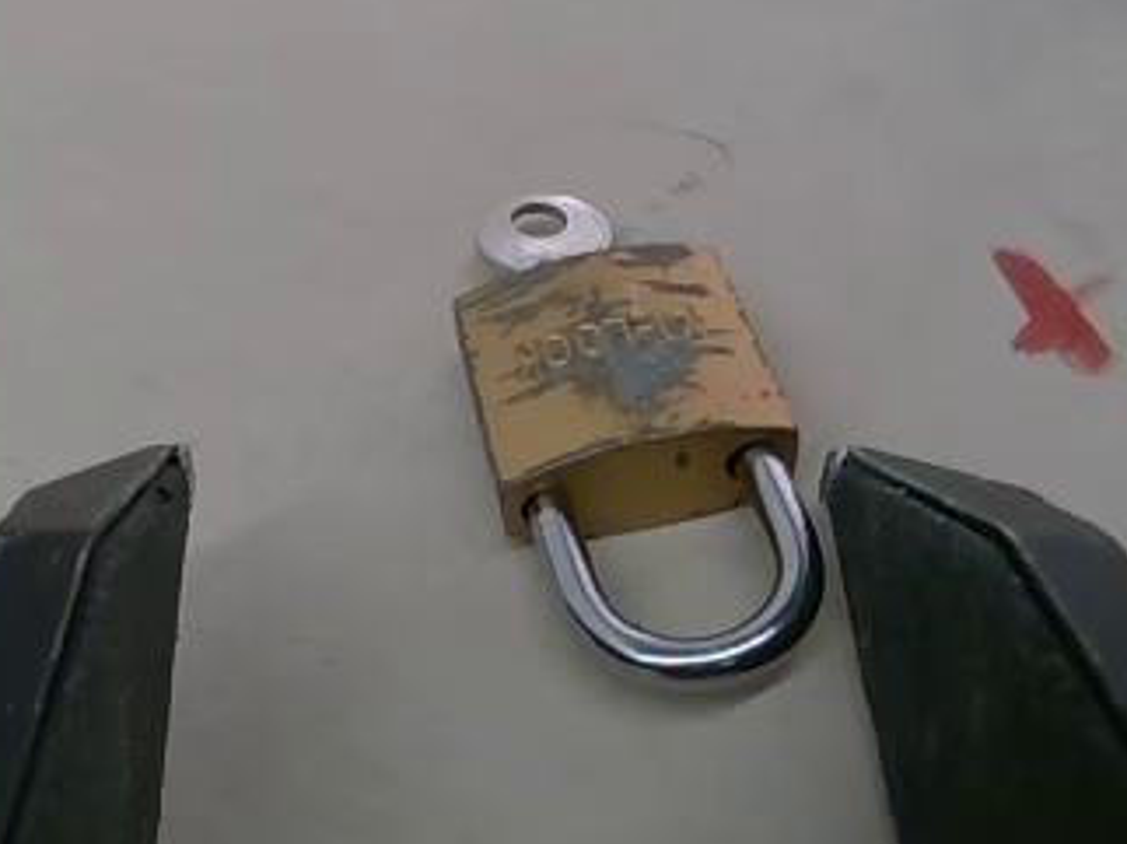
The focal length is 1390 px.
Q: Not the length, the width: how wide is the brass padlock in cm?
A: 2.3 cm
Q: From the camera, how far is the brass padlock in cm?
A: 11.1 cm
